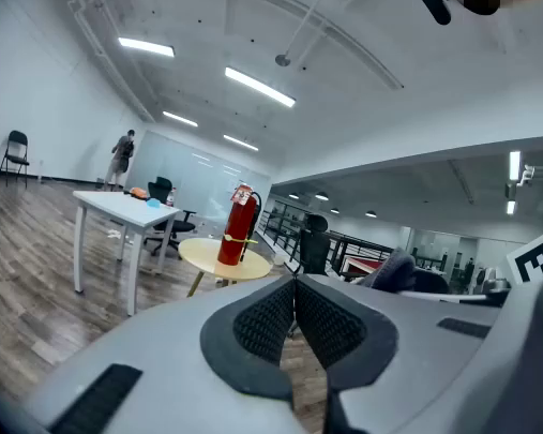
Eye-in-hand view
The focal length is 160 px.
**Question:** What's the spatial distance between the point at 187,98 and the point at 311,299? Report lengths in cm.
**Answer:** about 650.6 centimetres

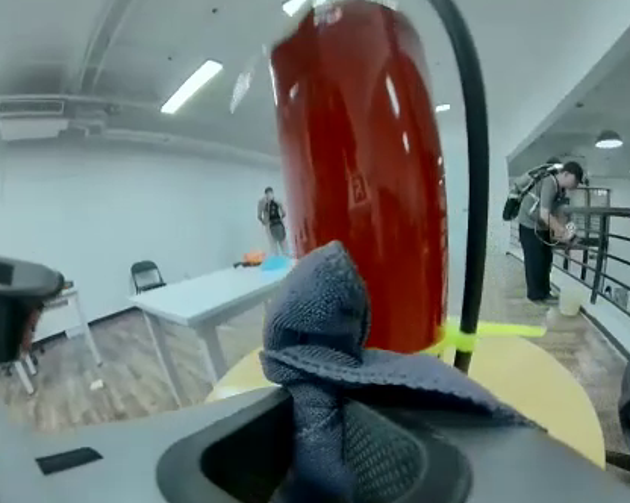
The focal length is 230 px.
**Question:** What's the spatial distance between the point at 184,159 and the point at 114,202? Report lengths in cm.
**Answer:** about 158.8 centimetres

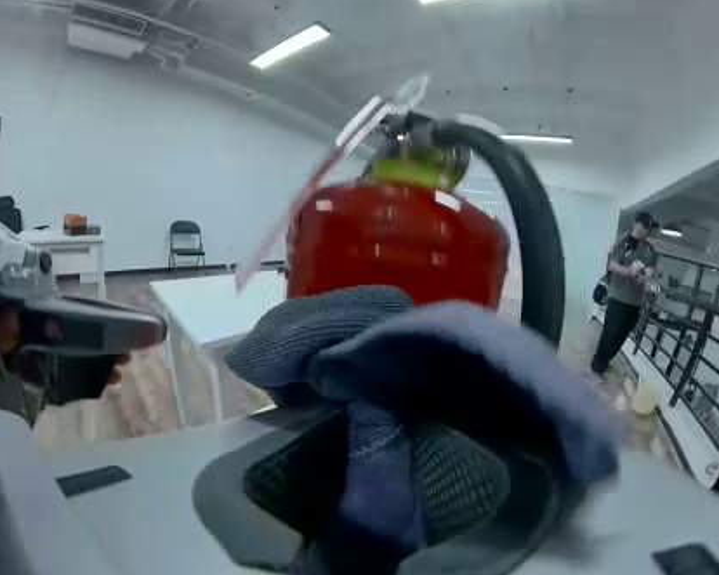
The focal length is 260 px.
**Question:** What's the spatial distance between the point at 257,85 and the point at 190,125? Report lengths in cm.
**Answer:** about 117.3 centimetres

